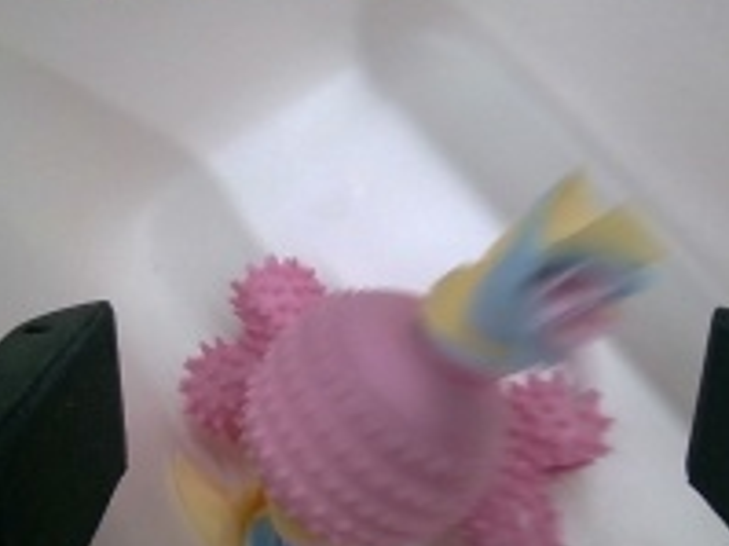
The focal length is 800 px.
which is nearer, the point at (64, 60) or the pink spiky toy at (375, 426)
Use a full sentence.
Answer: When the point at (64, 60) and the pink spiky toy at (375, 426) are compared by distance to the camera, the closer is the pink spiky toy at (375, 426).
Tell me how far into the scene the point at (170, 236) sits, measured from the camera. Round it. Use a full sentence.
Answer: The camera sees the point at (170, 236) at a depth of 27 cm.
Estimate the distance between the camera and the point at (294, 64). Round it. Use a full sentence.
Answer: The distance between the lens and the point at (294, 64) is 28 cm.
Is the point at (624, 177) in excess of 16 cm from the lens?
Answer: Yes.
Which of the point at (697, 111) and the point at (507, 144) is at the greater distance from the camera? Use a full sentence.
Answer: Measured from the camera, the farther of the point at (697, 111) and the point at (507, 144) is the point at (507, 144).
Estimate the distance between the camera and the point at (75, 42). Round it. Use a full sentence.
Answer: The distance between the lens and the point at (75, 42) is 22 cm.
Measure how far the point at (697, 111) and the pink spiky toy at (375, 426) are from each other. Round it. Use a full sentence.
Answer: The real-world distance between the point at (697, 111) and the pink spiky toy at (375, 426) is approximately 13 cm.
